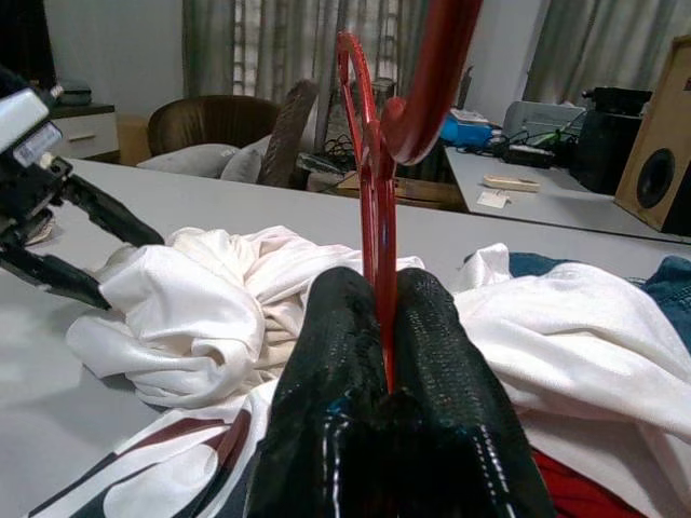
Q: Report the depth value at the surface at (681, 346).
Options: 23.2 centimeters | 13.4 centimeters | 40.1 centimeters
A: 23.2 centimeters
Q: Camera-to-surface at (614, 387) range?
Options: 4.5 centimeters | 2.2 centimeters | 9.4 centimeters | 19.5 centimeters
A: 19.5 centimeters
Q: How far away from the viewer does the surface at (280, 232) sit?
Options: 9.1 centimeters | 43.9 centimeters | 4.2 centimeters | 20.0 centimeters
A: 43.9 centimeters
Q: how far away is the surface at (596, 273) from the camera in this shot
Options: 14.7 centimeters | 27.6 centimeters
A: 27.6 centimeters
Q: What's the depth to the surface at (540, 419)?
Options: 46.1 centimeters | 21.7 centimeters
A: 21.7 centimeters
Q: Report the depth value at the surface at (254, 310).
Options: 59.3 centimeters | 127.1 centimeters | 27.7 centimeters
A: 27.7 centimeters
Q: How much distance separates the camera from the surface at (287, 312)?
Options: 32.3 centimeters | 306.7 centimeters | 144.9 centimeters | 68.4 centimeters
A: 32.3 centimeters
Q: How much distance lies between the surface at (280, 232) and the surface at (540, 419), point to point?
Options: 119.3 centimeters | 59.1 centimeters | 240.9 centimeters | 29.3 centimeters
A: 29.3 centimeters
